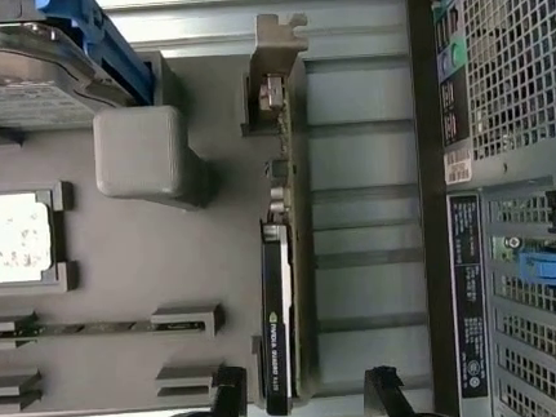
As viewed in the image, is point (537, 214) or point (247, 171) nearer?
point (537, 214)

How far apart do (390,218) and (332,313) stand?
0.068 metres

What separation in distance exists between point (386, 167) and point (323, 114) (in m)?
0.051

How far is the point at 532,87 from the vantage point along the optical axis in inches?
7.88

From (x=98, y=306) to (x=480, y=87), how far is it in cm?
24.3

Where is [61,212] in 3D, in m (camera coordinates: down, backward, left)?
(0.002, -0.302, 0.129)

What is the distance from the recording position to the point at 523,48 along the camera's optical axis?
20.2 centimetres

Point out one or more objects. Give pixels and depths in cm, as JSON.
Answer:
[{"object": "grey parts fixture", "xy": [115, 267], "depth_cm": 30.5}, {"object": "gpu", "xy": [278, 325], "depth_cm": 23.0}]

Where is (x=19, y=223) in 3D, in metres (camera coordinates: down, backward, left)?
(0.009, -0.288, 0.147)

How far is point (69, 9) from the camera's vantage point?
0.511 ft

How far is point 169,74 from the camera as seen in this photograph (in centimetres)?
28.6

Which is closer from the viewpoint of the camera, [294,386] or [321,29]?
[294,386]

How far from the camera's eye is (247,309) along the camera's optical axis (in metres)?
0.306

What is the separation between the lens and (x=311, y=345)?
0.309m

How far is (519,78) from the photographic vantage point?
20.7cm

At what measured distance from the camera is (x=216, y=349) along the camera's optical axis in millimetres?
304

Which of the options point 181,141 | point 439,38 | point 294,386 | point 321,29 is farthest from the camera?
point 321,29

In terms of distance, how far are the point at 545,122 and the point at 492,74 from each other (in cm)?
5.0
